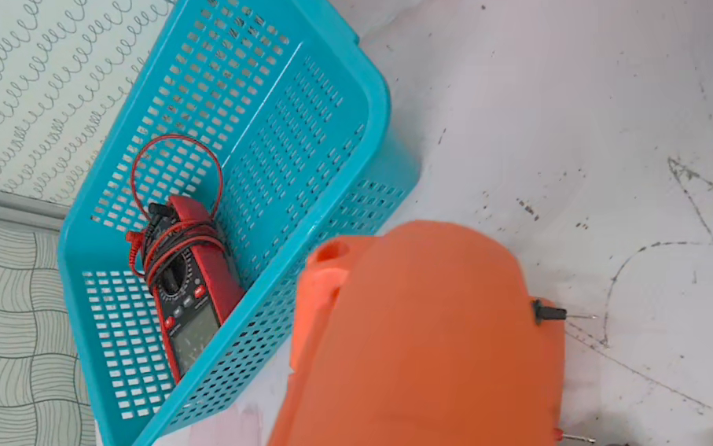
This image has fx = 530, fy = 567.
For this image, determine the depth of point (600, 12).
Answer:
34.4 centimeters
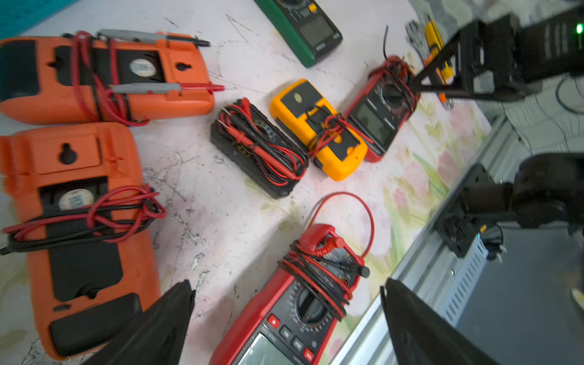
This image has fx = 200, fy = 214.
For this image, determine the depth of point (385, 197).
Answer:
33.2 centimeters
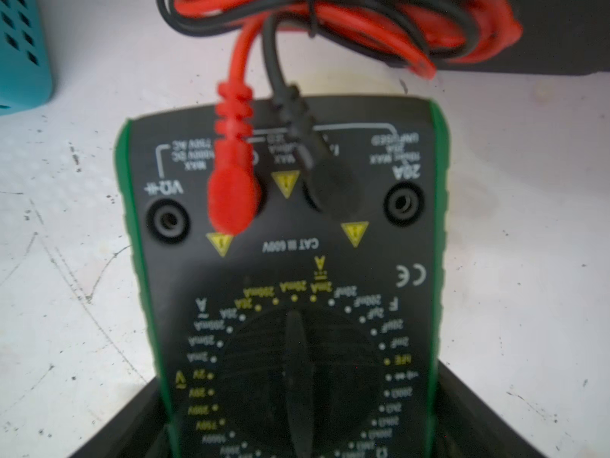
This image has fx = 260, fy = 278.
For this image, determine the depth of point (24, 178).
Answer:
16.8 centimeters
